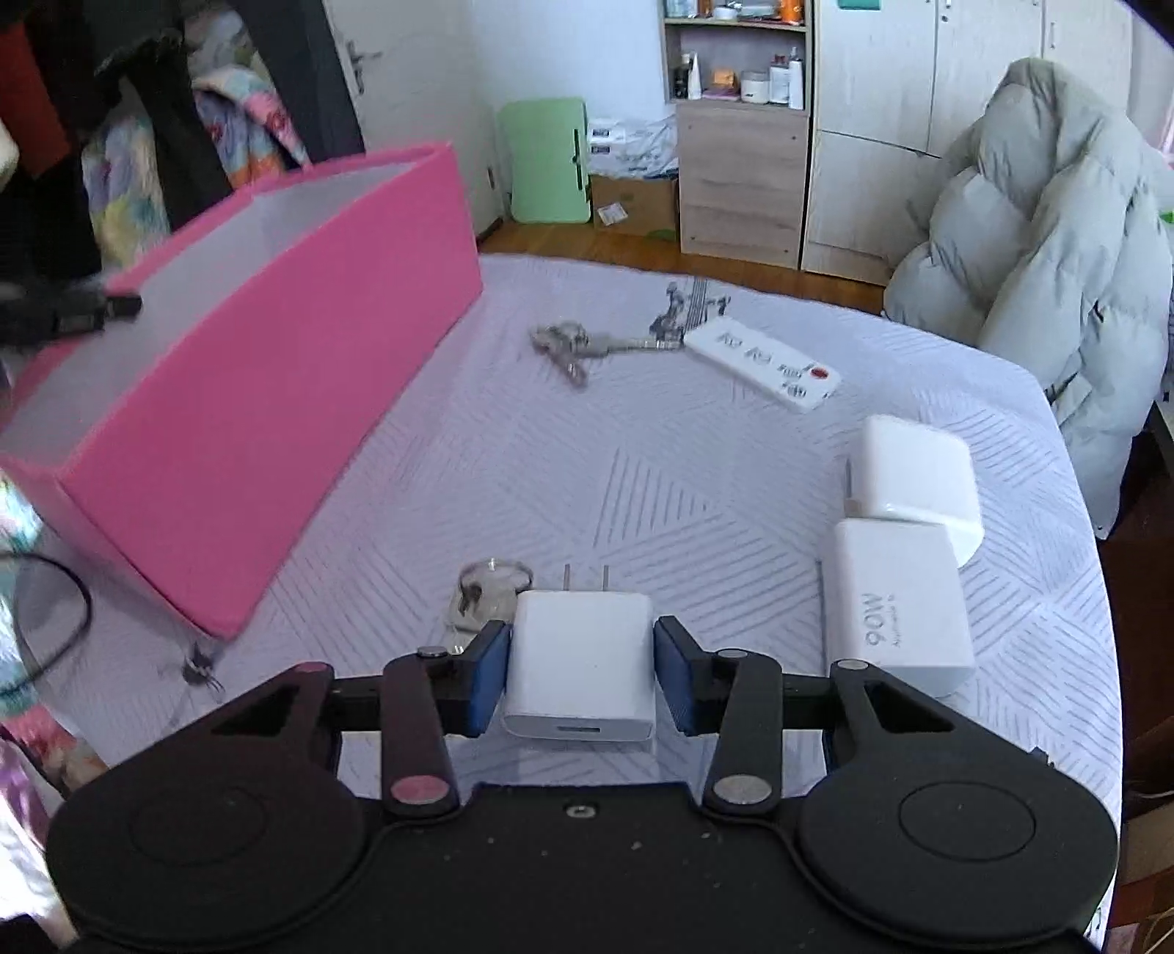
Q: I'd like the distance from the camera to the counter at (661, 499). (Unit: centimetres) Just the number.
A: 22.4
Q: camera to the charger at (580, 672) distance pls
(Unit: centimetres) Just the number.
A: 12.3
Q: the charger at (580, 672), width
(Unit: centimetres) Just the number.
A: 3.4
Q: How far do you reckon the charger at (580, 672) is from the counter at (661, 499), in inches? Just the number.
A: 4.5
